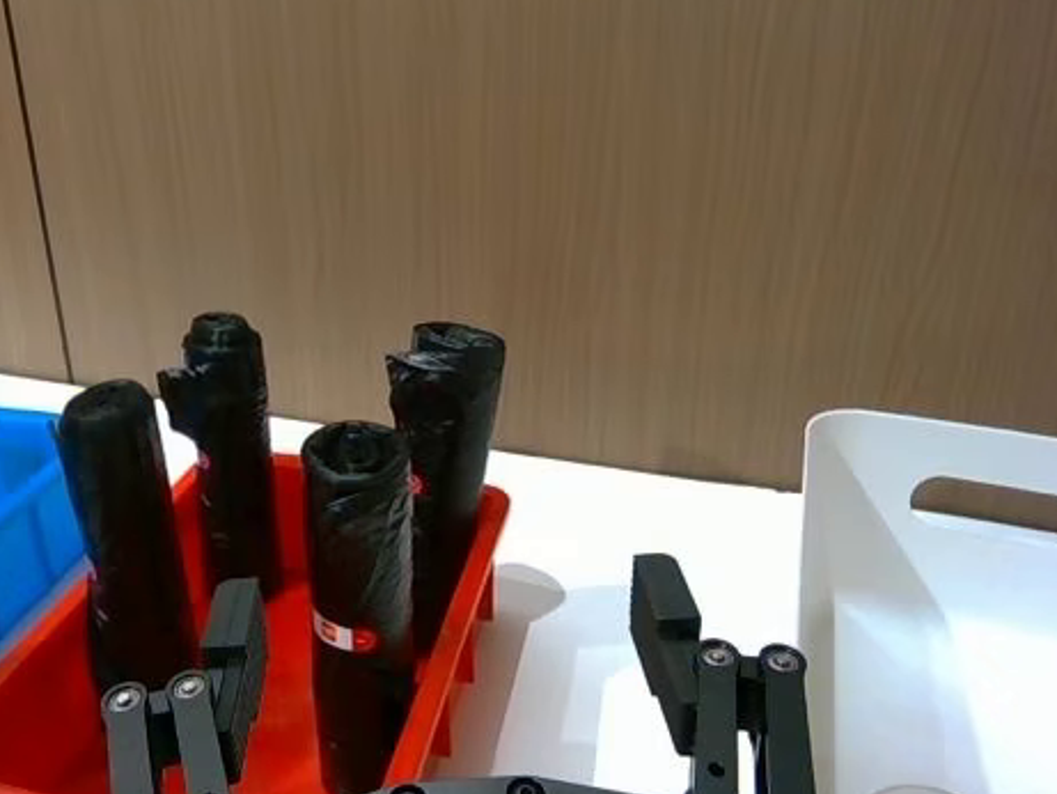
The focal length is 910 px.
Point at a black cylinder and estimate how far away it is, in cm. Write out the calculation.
Pixel: (356, 464)
Edges: (313, 611), (409, 607)
Apparent span = sqrt((409 - 313)**2 + (611 - 607)**2) = 96 px
Actual span ~ 3.7 cm
Distance = focal length * actual span / apparent span = 910 * 3.7 / 96 = 35.1 cm
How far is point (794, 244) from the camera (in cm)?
54.7
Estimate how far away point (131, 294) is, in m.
0.714
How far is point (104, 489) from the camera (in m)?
0.364
